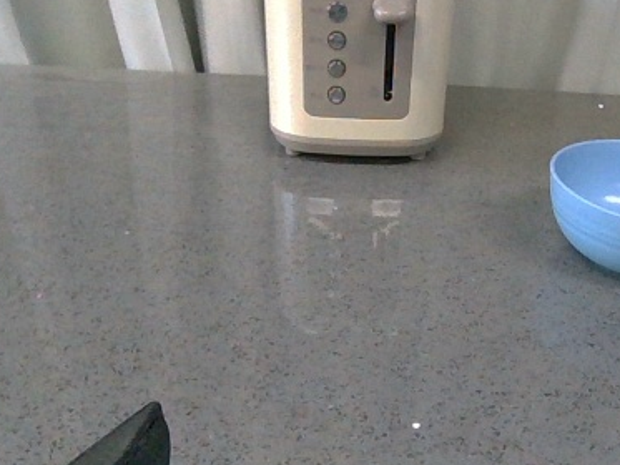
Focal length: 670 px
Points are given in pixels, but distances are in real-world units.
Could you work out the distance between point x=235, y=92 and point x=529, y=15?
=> 34.4 cm
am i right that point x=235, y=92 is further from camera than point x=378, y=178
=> yes
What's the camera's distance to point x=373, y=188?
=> 54.2 cm
